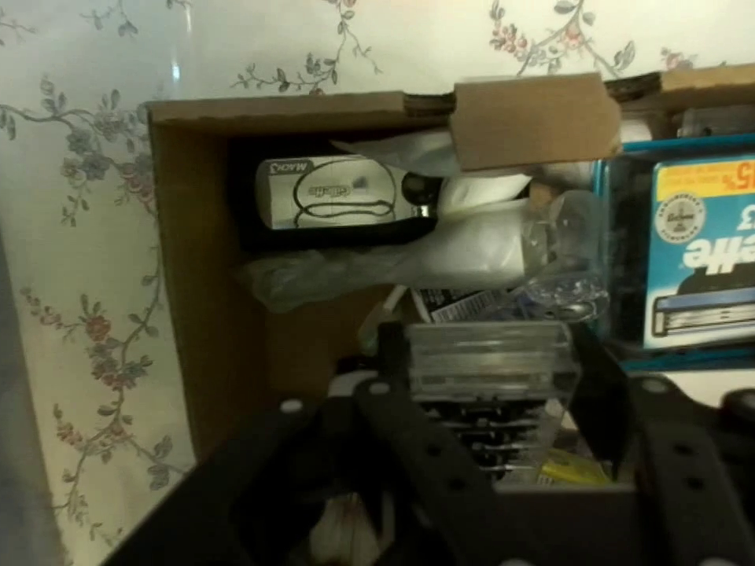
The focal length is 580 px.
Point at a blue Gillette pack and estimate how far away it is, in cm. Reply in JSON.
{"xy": [729, 273], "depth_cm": 24.2}
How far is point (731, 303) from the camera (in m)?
0.246
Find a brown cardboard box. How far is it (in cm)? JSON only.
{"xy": [257, 356], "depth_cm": 31.2}
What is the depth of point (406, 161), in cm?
21.0
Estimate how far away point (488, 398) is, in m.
0.165
